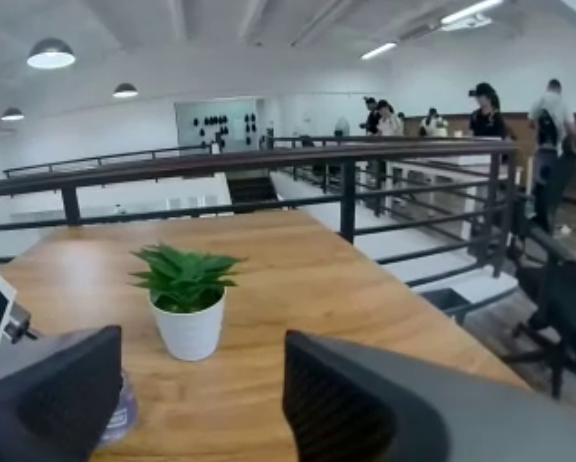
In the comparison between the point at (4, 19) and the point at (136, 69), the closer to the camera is the point at (4, 19).
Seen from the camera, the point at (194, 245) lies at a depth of 0.76 meters.
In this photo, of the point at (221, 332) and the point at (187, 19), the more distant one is the point at (187, 19).
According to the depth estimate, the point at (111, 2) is 2.89 meters from the camera.
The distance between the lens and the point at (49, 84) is 4.03 meters.
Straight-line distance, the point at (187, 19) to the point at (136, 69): 1.61 meters.
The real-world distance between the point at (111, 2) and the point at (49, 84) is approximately 2.83 meters.
